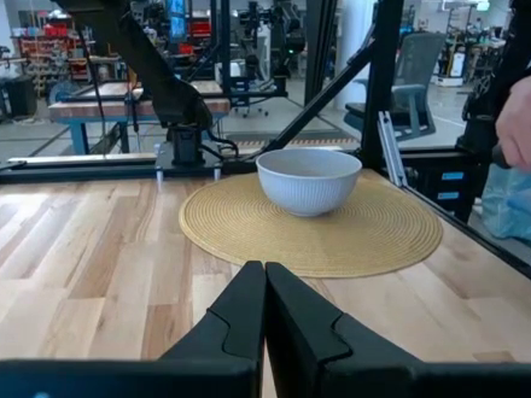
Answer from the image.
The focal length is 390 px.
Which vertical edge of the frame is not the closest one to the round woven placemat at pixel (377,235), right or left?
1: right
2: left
2
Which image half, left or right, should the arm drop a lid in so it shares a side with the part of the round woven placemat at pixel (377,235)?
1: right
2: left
1
